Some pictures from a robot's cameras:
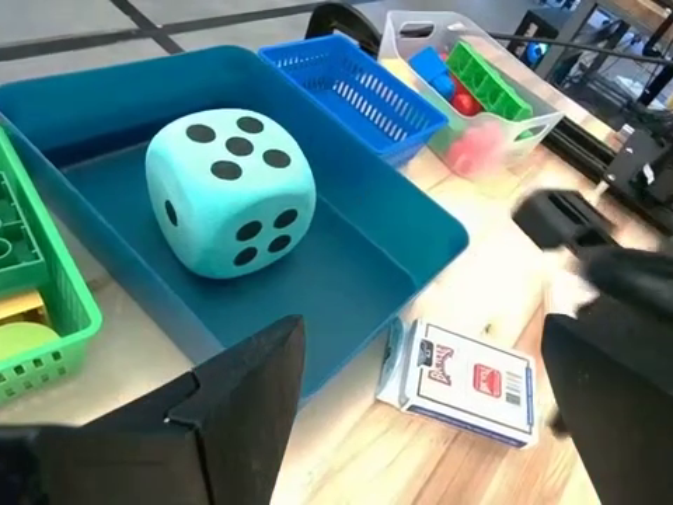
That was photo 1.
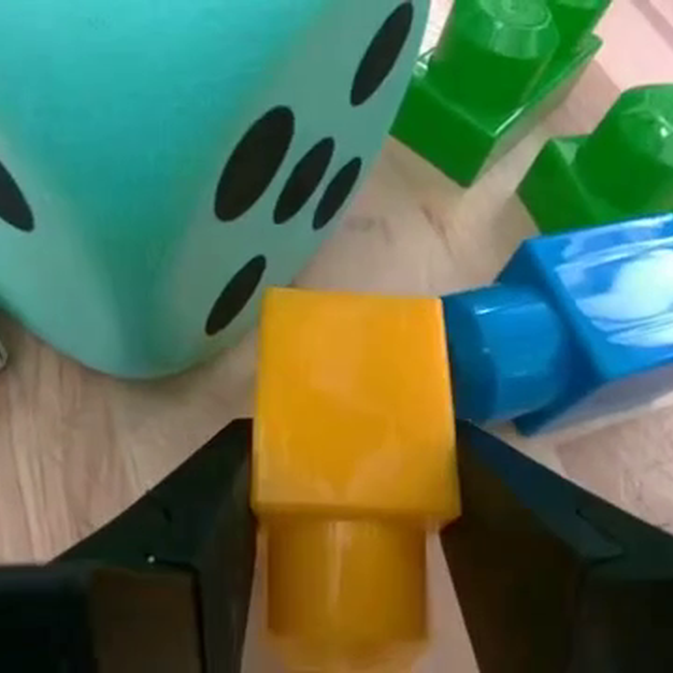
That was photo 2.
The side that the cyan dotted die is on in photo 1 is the left.
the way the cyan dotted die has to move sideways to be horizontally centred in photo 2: right.
